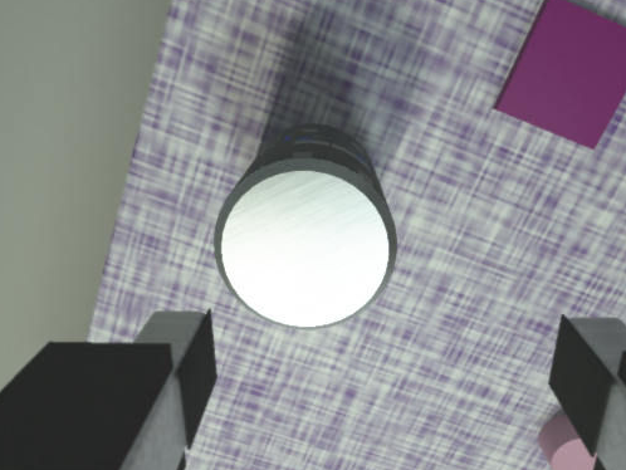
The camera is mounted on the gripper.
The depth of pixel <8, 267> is 117.5 cm.
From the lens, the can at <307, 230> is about 20.0 cm away.
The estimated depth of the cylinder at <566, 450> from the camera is 33.7 cm.
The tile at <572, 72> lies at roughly 27.3 cm from the camera.
